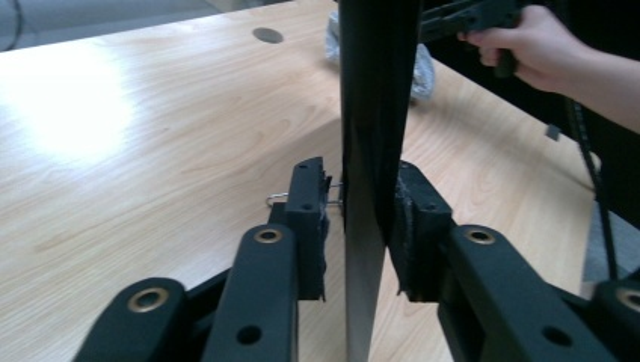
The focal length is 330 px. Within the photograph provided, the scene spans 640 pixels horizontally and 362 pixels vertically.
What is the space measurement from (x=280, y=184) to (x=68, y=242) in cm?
17.1

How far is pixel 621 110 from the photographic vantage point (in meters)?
0.351

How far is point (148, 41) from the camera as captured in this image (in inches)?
16.65

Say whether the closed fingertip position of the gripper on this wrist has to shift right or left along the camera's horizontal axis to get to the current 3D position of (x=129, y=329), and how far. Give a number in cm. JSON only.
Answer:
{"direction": "left", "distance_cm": 4.1}

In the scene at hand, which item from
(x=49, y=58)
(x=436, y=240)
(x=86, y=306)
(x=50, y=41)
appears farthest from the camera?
(x=50, y=41)

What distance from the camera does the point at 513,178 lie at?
425 millimetres

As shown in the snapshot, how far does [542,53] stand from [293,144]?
11.84 inches

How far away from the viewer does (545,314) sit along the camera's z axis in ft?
0.173

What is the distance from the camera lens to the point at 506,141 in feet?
1.589

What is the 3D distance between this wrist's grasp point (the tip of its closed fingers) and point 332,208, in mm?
205

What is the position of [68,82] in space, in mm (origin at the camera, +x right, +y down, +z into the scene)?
(-261, -103, 338)

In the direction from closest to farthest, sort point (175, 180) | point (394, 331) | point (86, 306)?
point (86, 306) → point (394, 331) → point (175, 180)

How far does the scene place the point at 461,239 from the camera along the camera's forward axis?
0.240 feet

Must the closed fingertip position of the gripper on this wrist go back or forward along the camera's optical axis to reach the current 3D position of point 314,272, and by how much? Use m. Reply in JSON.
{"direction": "back", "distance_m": 0.027}

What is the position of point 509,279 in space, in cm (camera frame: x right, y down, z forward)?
(3.5, 1.8, 6.1)

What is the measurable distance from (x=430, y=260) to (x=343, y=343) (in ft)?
0.591

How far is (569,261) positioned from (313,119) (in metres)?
0.324

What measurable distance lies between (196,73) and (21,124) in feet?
0.595

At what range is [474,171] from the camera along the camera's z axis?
16.30 inches

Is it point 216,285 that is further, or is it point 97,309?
point 97,309

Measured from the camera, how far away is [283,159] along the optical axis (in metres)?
0.343

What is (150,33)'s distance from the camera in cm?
43.6

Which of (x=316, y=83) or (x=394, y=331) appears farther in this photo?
(x=316, y=83)

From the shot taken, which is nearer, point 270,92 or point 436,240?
point 436,240

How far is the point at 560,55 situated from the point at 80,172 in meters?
0.495

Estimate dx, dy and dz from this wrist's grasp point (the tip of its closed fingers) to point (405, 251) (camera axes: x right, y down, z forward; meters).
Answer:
(0.012, 0.016, -0.027)

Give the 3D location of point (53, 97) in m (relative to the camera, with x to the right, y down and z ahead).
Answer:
(-0.262, -0.082, 0.319)
